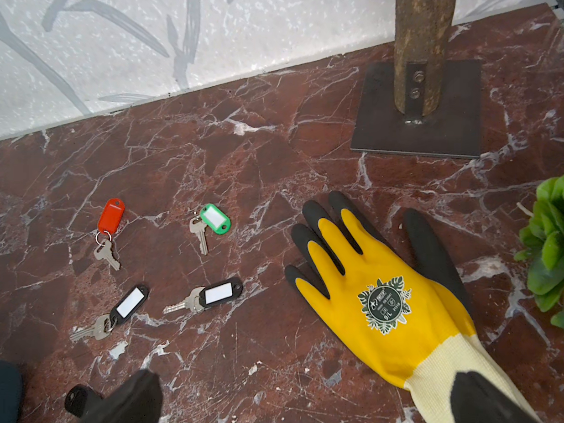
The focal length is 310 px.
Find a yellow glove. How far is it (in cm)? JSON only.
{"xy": [395, 314], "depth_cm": 25.9}
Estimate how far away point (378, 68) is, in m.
0.429
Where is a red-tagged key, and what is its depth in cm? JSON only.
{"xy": [112, 211], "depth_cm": 41.1}
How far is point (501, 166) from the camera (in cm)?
32.7
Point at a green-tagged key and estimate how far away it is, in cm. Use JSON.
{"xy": [212, 215], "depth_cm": 38.1}
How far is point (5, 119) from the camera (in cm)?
58.7
